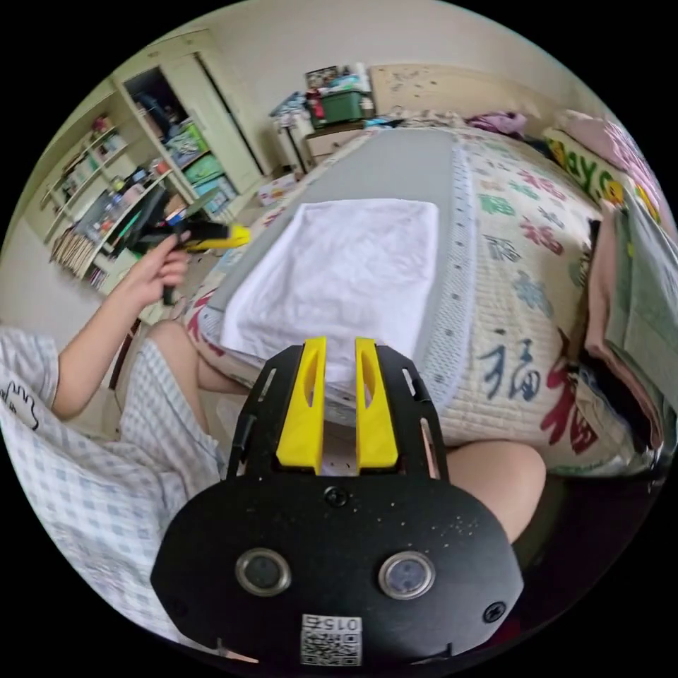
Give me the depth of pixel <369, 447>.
2.5 inches
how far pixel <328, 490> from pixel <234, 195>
129.8 inches
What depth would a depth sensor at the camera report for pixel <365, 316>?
12.9 inches
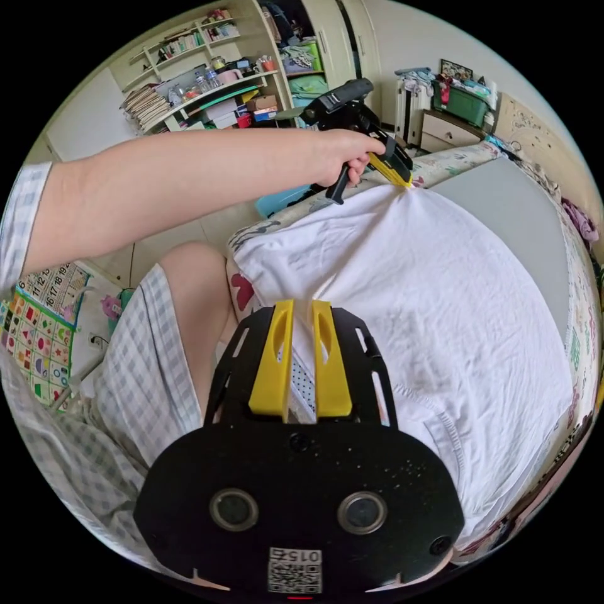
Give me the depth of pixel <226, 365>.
2.9 inches
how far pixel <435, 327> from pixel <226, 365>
9.5 inches
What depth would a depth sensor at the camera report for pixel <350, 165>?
8.8 inches
